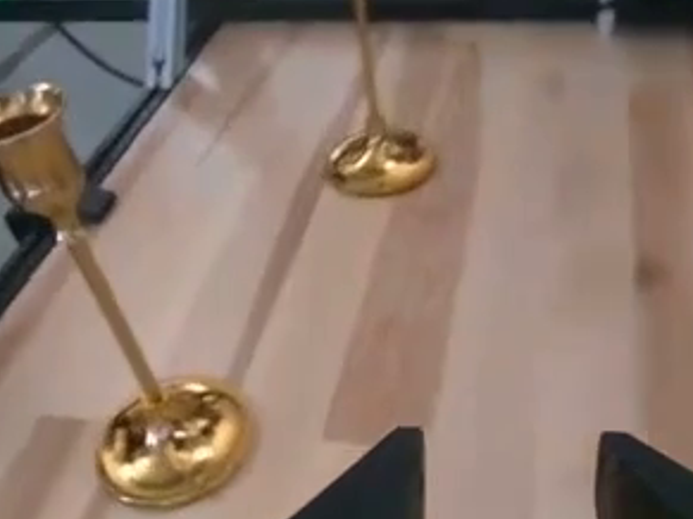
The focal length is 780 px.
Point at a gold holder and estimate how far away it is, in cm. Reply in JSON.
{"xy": [177, 444], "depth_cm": 31.4}
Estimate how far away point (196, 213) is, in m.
0.439
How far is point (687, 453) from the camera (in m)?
0.306
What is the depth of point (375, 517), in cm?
7.7
